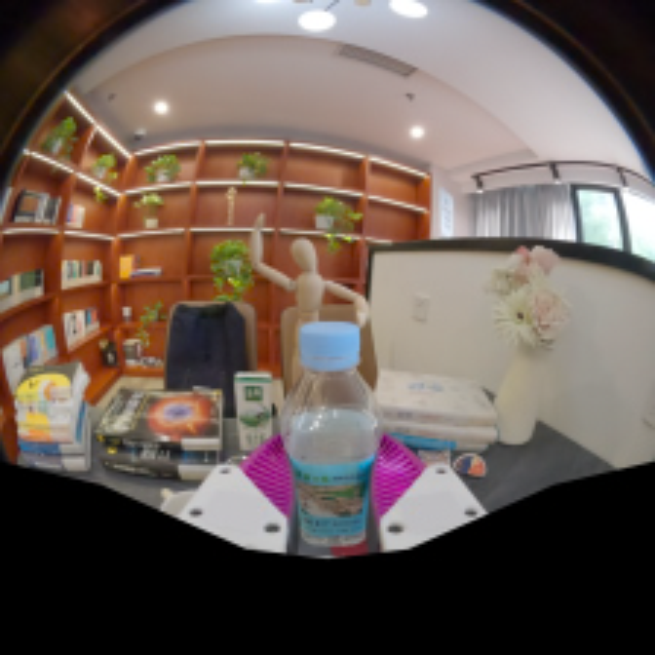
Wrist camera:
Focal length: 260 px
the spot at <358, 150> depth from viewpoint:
82.1 in
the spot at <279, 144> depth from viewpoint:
73.6 in
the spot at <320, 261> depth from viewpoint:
92.6 in
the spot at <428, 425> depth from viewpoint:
15.2 in
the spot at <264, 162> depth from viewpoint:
73.5 in
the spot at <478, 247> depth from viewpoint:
25.4 in
